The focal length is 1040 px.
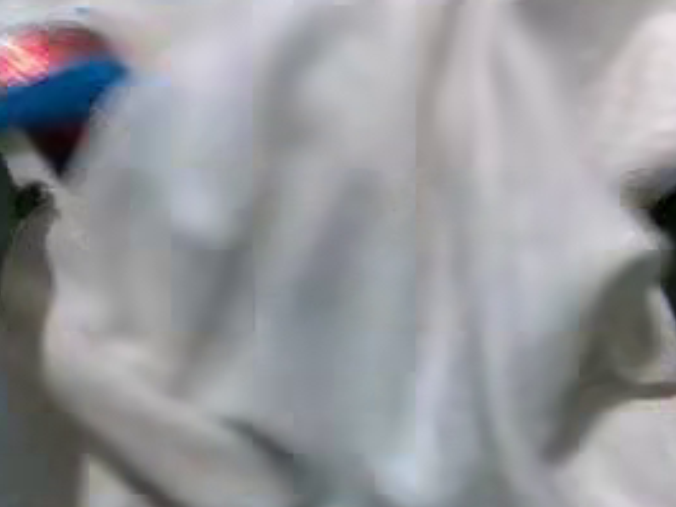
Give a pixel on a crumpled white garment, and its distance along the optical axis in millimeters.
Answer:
[457, 154], 97 millimeters

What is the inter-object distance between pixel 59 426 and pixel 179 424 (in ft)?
0.049

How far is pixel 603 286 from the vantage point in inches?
3.54

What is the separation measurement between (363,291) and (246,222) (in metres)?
0.013

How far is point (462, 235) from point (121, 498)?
0.047 meters

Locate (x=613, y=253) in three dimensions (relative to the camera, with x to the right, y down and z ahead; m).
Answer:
(0.023, 0.000, 0.090)

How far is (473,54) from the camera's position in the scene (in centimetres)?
9.9

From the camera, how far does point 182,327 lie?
0.338 ft

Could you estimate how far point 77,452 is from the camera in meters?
0.112

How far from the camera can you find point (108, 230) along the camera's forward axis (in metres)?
0.103

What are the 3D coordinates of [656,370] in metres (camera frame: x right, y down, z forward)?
(0.028, 0.010, 0.096)

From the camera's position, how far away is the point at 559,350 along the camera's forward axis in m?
0.092

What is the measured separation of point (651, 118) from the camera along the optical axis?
94mm

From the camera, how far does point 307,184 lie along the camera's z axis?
9.8 centimetres
